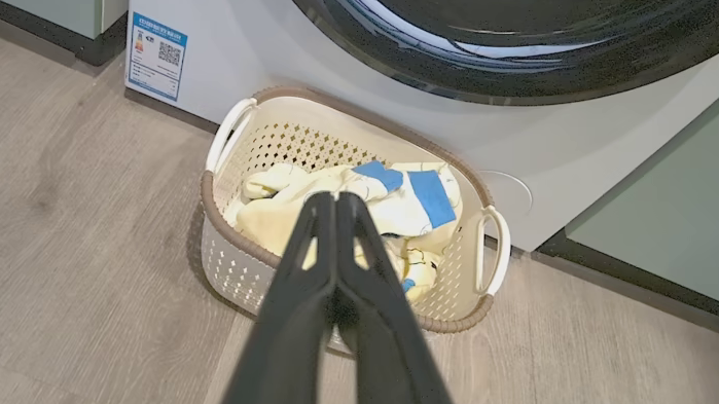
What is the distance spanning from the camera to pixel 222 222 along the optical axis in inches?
16.77

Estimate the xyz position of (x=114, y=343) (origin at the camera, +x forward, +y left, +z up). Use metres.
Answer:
(0.490, 0.235, -0.136)

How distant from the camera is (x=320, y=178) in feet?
1.82

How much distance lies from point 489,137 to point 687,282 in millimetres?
382

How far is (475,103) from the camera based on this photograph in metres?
0.51

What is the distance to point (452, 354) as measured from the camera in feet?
2.05

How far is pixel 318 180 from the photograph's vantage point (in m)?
0.55

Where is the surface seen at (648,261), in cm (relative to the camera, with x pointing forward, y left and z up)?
(70.5, -38.9, -8.0)

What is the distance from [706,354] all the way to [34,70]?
3.492ft

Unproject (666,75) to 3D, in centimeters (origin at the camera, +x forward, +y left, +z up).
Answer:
(43.7, -26.9, 11.1)

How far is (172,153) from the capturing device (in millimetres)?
640

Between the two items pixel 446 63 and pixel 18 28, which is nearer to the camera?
pixel 446 63

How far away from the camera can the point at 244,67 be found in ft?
1.89

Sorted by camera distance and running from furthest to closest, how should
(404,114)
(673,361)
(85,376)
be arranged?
1. (673,361)
2. (404,114)
3. (85,376)

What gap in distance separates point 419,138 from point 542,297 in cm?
30.8

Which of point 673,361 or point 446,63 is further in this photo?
point 673,361

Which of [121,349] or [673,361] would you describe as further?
[673,361]

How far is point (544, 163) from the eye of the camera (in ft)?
1.97

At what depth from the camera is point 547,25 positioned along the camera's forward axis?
444mm

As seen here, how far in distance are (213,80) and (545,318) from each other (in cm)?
54.0

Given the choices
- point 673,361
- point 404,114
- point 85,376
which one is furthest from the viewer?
point 673,361

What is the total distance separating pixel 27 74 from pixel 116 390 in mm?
445

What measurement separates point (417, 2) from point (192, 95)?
326 mm
